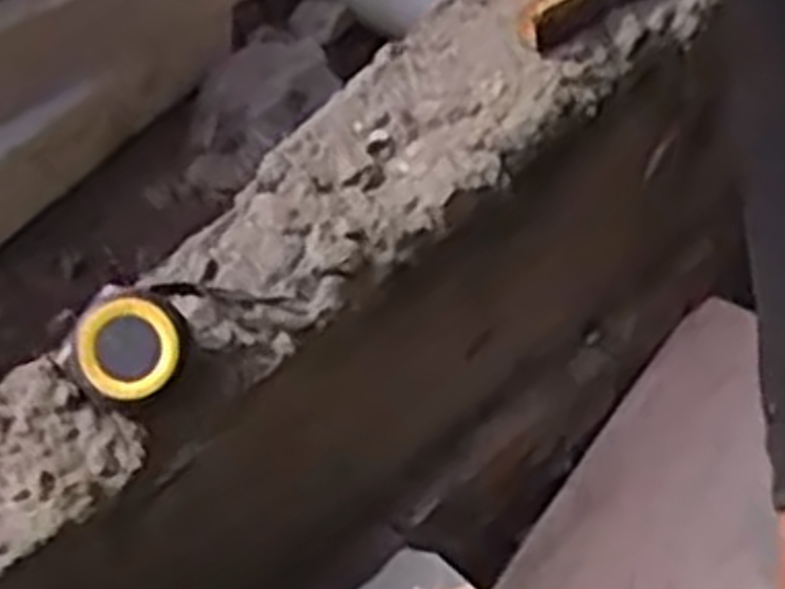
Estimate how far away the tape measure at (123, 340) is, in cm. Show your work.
Endpoints: (70, 346), (188, 346)
Actual span ≈ 6.7 cm
Span in the image = 188 - 70 = 118 px
Focal length ≈ 1310 px
Depth = focal length × actual span / span in the image = 1310 × 6.7 / 118 = 74.4 cm
